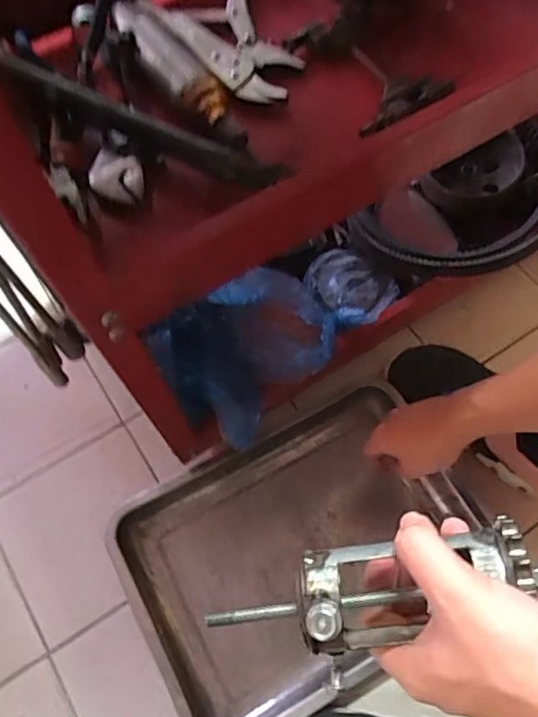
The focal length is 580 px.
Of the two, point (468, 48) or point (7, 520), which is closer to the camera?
point (468, 48)

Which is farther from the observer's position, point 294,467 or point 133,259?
point 294,467

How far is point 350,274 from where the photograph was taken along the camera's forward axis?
72.5cm

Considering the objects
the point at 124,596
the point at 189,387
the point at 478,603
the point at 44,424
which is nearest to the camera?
the point at 478,603

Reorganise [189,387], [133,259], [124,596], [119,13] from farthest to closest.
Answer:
[124,596] → [189,387] → [119,13] → [133,259]

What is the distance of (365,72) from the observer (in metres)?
0.514

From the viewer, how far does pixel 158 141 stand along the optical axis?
1.493 ft

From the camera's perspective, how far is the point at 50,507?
2.305 ft

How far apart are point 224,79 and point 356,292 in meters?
0.296

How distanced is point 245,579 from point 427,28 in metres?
0.604

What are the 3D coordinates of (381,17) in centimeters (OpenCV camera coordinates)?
(10.2, -30.7, 53.2)

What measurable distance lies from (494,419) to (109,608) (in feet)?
1.584

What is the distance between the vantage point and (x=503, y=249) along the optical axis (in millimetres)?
676

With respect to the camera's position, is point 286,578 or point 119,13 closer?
point 119,13

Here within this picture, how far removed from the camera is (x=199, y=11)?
1.779 feet

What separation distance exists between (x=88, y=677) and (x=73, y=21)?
0.664 meters

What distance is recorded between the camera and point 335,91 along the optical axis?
0.506 metres

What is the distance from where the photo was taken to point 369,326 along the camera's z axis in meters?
0.670

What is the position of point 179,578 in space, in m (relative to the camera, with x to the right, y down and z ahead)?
(-0.104, 0.259, 0.672)

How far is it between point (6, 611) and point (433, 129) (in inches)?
25.97

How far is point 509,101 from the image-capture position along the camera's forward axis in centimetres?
45.1

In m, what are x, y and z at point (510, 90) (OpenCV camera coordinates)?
(0.185, -0.204, 0.443)
